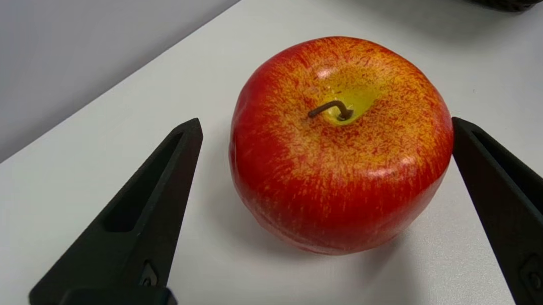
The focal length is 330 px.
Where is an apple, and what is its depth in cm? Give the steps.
Location: (342, 131)
Edges: (241, 90), (431, 198)
Apparent size = sqrt((431 - 241)**2 + (198 - 90)**2) = 219 px
Physical size ~ 7.1 cm
Distance from the camera = focal length * physical size / apparent size = 330 * 7.1 / 219 = 10.7 cm
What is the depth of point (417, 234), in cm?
15.4
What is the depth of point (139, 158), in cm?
18.5
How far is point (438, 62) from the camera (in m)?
0.206
